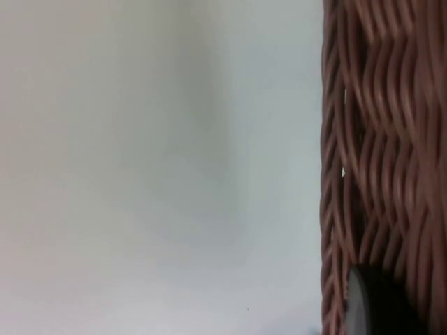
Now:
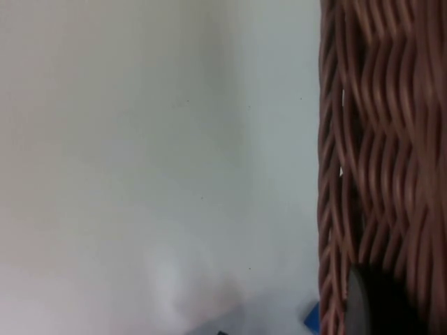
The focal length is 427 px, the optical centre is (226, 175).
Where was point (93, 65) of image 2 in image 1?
[85, 124]
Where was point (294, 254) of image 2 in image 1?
[293, 290]
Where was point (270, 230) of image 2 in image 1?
[267, 268]
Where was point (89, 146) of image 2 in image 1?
[84, 201]
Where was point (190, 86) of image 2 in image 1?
[179, 135]
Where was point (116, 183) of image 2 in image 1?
[112, 234]
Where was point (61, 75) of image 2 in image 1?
[53, 136]
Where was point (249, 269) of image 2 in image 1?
[249, 308]
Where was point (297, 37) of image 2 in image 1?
[279, 79]
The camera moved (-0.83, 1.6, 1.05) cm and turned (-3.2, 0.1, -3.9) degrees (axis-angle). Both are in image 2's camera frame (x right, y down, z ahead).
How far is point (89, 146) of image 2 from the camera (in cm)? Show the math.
In image 1: (84, 201)
Lens distortion: small
With the camera's turn undone = (84, 201) rotated by (3.2, -0.1, 3.9) degrees = (83, 167)
Parallax in y = 167 - 146 = 21 px
Pixels from centre = 167 - 175 = -8 px
Depth = (focal length * move down - pixels from centre * move ahead) / parallax = (427 * 1.6 - (-8) * 1.05) / 21 = (683.2 - (-8.4)) / 21 = 691.6 / 21 = 32.9 cm
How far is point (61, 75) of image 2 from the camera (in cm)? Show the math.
In image 1: (53, 136)
Lens distortion: small
With the camera's turn undone = (53, 136) rotated by (3.2, -0.1, 3.9) degrees = (55, 100)
Parallax in y = 100 - 75 = 25 px
Pixels from centre = 100 - 175 = -75 px
Depth = (focal length * move down - pixels from centre * move ahead) / parallax = (427 * 1.6 - (-75) * 1.05) / 25 = (683.2 - (-78.75)) / 25 = 761.95 / 25 = 30.5 cm
